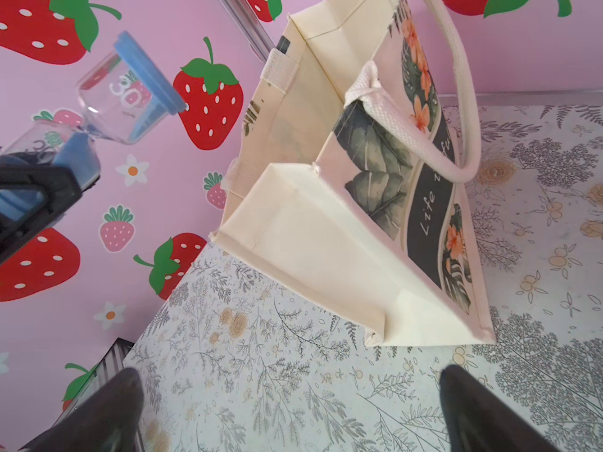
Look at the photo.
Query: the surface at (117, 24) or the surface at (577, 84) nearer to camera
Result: The surface at (577, 84).
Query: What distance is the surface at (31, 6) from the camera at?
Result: Roughly 47.5 centimeters.
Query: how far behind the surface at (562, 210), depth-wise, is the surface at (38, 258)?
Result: Roughly 23.5 centimeters.
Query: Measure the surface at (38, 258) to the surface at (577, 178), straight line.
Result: Roughly 85.4 centimeters.
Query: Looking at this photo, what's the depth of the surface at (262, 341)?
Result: Roughly 47.2 centimeters.
